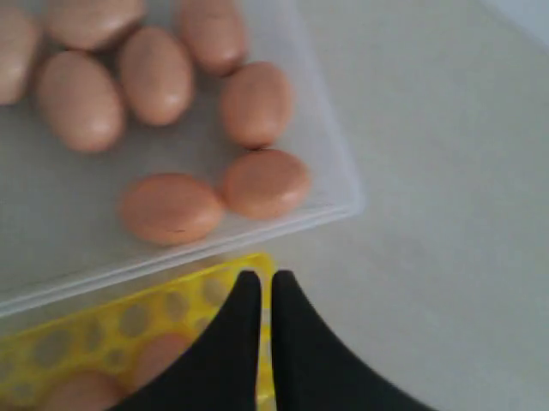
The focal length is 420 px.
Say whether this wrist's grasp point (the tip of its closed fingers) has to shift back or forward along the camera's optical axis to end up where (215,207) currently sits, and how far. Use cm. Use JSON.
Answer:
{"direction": "forward", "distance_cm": 12.2}

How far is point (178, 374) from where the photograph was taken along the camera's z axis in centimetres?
6.9

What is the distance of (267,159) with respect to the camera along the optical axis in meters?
0.247

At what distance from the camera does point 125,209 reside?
8.91 inches

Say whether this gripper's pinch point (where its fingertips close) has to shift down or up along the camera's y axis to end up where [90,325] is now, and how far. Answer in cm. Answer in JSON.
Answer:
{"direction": "down", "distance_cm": 4.5}

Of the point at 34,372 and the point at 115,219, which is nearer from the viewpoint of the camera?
the point at 34,372

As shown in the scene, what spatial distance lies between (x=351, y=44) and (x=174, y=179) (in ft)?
0.570

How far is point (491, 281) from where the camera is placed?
0.319 m

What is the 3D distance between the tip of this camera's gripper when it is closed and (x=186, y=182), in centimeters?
13.6

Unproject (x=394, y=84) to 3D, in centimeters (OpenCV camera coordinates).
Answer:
(9.2, -7.9, 32.3)

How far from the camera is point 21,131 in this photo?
0.258m

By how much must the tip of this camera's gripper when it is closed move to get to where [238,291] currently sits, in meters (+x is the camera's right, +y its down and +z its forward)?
(-0.008, -0.007, -0.021)

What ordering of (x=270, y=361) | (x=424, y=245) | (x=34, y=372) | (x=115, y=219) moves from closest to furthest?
1. (x=270, y=361)
2. (x=34, y=372)
3. (x=115, y=219)
4. (x=424, y=245)

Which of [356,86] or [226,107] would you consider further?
[356,86]

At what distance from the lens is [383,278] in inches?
11.82

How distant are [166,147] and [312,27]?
5.50 inches

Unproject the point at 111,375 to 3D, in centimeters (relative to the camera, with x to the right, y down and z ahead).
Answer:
(-8.4, 9.9, 22.4)

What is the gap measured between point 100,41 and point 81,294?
14.6cm

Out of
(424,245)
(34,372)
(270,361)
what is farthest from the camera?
(424,245)

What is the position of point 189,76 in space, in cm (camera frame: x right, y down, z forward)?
(-4.9, -6.5, 24.8)

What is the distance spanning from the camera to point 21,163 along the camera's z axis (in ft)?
0.842

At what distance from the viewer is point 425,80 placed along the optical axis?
0.330 m

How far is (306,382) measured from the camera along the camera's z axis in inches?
2.65

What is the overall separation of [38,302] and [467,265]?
0.945ft

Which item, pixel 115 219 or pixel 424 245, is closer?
pixel 115 219

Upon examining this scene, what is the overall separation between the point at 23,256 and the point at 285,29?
0.227 m

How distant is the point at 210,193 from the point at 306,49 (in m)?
0.137
